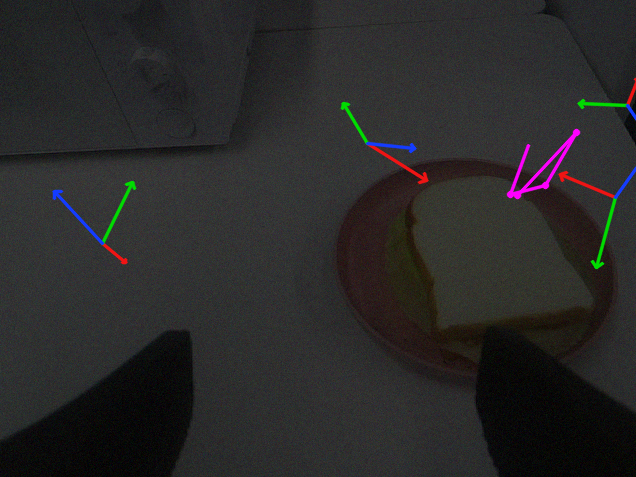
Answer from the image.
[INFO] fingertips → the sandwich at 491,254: 28 cm
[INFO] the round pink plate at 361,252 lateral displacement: Right: 3 cm
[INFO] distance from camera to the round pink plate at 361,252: 44 cm
